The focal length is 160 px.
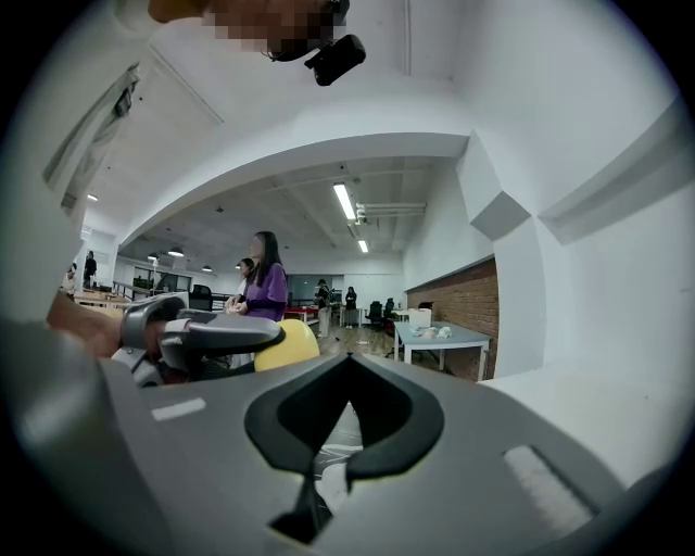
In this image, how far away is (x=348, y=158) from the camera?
1115 millimetres

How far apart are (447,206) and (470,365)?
6.139 feet

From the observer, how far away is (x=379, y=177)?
2.643 metres

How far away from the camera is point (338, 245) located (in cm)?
601.8

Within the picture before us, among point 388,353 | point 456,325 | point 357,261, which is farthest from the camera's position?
point 357,261

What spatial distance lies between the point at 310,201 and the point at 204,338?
4.100 metres

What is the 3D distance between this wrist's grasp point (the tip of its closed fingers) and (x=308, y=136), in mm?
1452

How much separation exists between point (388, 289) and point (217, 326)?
19.140ft

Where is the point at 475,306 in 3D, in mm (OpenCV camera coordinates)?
(1301, 326, 1450)

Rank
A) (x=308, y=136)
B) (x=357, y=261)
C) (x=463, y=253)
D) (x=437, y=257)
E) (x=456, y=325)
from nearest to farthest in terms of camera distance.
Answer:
(x=308, y=136)
(x=463, y=253)
(x=456, y=325)
(x=437, y=257)
(x=357, y=261)

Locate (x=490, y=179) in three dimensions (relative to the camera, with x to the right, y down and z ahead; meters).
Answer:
(0.781, -0.534, 0.669)

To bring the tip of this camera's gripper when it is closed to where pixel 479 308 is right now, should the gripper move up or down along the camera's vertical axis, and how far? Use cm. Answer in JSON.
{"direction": "down", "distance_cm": 27.8}

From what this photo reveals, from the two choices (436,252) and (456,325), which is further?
(436,252)

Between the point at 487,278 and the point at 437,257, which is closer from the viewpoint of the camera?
the point at 487,278

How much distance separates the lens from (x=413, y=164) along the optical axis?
217.5 cm

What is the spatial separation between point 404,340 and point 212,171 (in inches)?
100.13

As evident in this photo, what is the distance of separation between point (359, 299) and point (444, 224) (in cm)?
424.2

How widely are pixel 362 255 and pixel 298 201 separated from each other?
3011mm

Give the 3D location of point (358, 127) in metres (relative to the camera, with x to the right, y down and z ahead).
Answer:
(0.063, -1.045, 0.926)

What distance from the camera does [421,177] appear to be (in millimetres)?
2422

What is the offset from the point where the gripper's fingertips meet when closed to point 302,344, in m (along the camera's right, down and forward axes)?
(-0.034, 0.007, 0.026)

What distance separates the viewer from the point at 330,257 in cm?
601.4

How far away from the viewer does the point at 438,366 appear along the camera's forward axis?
224.4 cm

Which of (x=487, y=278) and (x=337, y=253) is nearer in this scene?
(x=487, y=278)

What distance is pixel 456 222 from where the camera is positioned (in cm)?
159.5

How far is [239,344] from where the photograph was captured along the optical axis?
0.103m

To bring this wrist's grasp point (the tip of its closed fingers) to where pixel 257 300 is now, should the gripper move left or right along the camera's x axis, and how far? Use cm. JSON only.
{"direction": "left", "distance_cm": 63.9}
